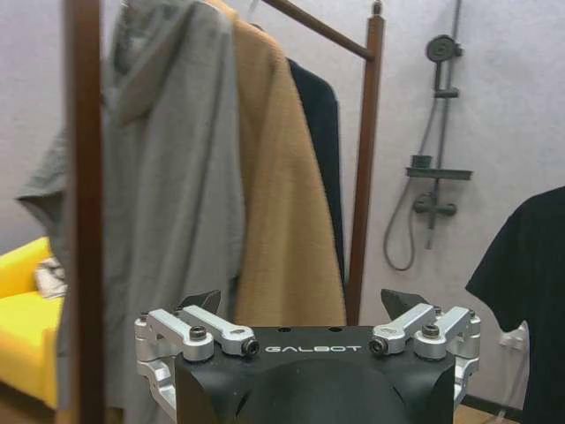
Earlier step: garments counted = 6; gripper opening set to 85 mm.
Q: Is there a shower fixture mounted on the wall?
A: Yes, there is.
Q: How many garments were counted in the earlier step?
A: 6 garments
Q: Which of these two is further from the camera: the post at (x=364, y=169), the point at (x=169, y=177)?
A: The post lies farther out.
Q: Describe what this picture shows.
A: A robot gripper marked GALBOT faces a wooden rack of grey, tan and dark clothes, with a yellow seat-like piece of furniture on the left, and a wall shower and a black garment on the right.
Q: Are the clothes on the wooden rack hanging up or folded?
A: Hanging up
